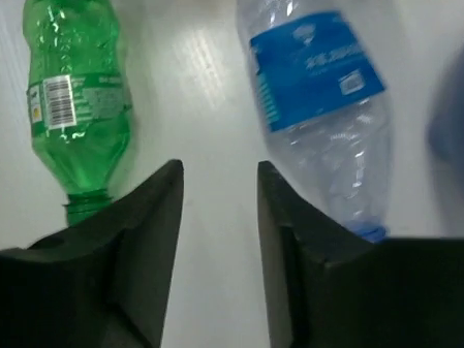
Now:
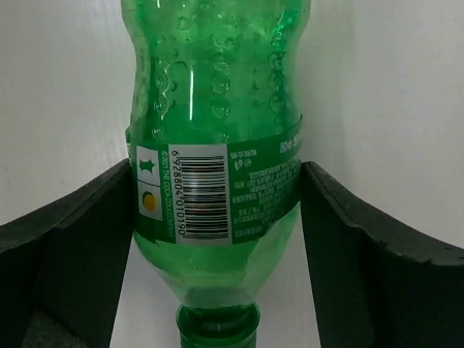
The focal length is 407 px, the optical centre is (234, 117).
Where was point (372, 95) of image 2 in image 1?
[168, 70]
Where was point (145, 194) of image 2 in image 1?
[34, 110]
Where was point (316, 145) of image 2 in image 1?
[144, 104]
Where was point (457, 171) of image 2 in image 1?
[227, 104]
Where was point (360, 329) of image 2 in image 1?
on the gripper
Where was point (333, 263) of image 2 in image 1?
on the gripper
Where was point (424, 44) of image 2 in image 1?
[189, 39]
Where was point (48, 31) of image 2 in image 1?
out of view
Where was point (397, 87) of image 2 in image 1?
[181, 63]
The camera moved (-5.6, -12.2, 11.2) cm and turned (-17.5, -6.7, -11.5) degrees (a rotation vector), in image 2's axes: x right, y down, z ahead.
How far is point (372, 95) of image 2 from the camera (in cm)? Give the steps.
In image 1: (168, 70)
Lens distortion: small
Corrected for the turn = (168, 70) rotated by (17.5, 6.7, 11.5) degrees = (237, -72)
Parallax in y = -72 - 95 = -167 px
Pixels from centre = -72 - 117 = -189 px
Depth = (focal length * move down - pixels from centre * move ahead) / parallax = (407 * (-12.2) - (-189) * 11.2) / (-167) = (-4965.4 - (-2116.8)) / (-167) = -2848.6 / (-167) = 17.1 cm
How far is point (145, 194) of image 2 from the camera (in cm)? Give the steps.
In image 1: (34, 110)
Lens distortion: small
Corrected for the turn = (34, 110) rotated by (17.5, 6.7, 11.5) degrees = (97, -52)
Parallax in y = -52 - 194 = -246 px
Pixels from centre = -52 - 117 = -169 px
Depth = (focal length * move down - pixels from centre * move ahead) / parallax = (407 * (-12.2) - (-169) * 11.2) / (-246) = (-4965.4 - (-1892.8)) / (-246) = -3072.6 / (-246) = 12.5 cm
